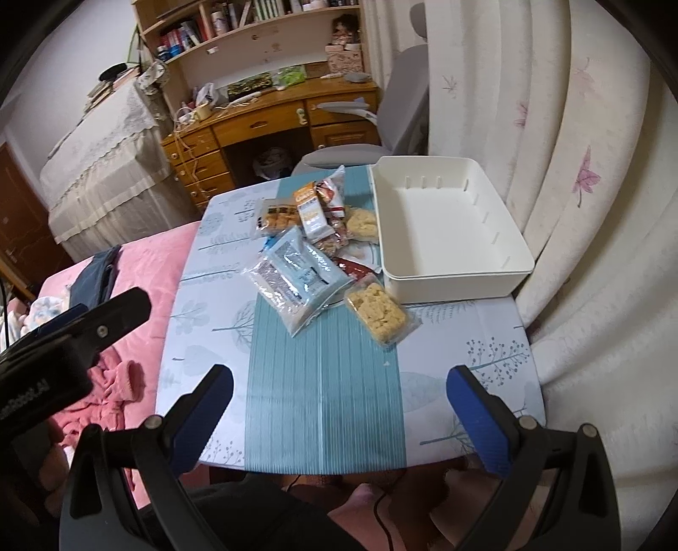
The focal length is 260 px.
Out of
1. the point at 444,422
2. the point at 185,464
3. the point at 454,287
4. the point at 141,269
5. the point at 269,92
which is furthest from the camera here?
the point at 269,92

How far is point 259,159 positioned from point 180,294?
1420mm

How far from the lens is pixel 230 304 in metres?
0.45

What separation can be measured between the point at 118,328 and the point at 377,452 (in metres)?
0.32

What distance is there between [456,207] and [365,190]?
21.1cm

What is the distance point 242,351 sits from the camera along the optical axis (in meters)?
0.39

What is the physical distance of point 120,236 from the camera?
1.31 m

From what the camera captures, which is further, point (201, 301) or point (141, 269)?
point (141, 269)

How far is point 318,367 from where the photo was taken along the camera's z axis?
368 millimetres

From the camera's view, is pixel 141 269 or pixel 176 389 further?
pixel 141 269

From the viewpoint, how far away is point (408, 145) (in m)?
0.68

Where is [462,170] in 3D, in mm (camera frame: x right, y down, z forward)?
(274, -275, 491)

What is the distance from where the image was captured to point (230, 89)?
106.2 centimetres

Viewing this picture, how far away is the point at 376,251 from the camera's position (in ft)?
1.53

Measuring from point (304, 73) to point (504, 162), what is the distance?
142.3cm

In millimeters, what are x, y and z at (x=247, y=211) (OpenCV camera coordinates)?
(-227, -198, 583)

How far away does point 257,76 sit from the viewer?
3.642 feet

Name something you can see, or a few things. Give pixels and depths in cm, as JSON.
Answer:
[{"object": "empty white bin", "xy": [458, 284], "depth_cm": 34.2}, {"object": "large pale blue bag", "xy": [297, 276], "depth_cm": 41.1}, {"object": "orange-and-white oat bar", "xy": [312, 212], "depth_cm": 45.6}]
